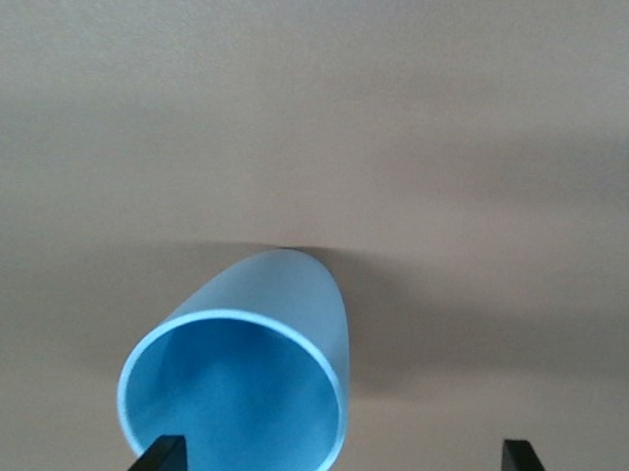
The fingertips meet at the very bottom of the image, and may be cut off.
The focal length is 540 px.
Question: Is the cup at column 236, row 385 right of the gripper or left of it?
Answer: left

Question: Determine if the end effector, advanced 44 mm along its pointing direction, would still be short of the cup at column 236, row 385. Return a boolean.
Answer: true

